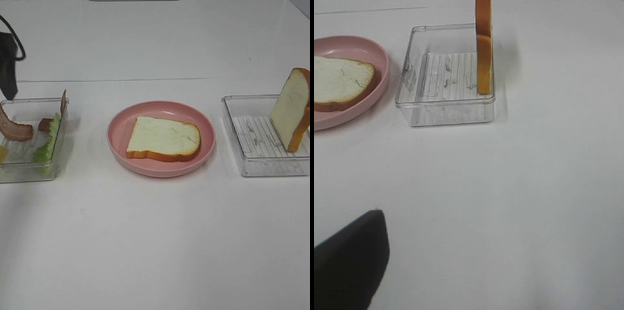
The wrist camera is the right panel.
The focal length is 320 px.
Lining up the fingers on the upright slice near (483, 52) means moving them 2.0 centimetres to the left and 3.1 centimetres up.
The plate near (362, 106) lies roughly 39.8 centimetres from the fingertips.
For the fingertips to be even with the upright slice near (483, 52), the arm must advance 35.1 centimetres.
